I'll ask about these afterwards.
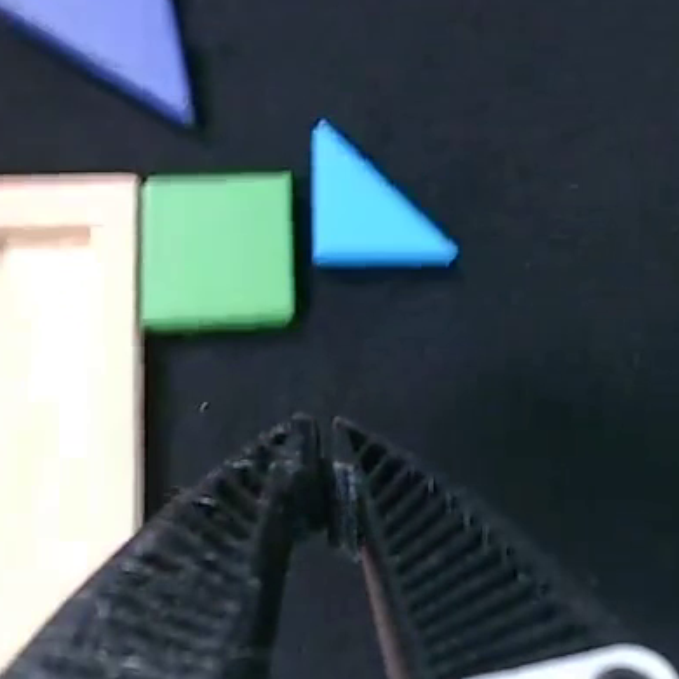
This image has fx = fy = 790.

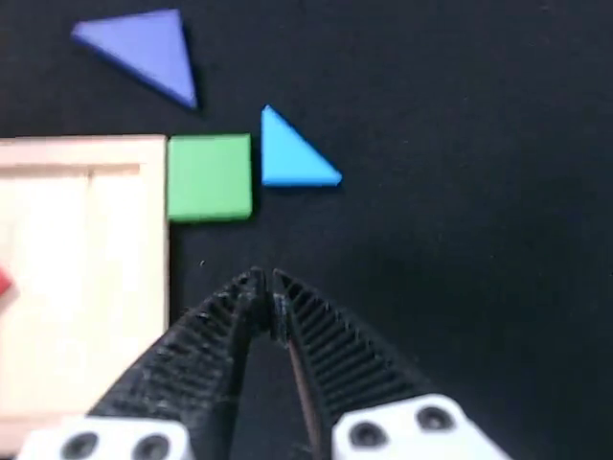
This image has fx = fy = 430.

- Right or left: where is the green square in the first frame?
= left
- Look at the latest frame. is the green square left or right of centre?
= left
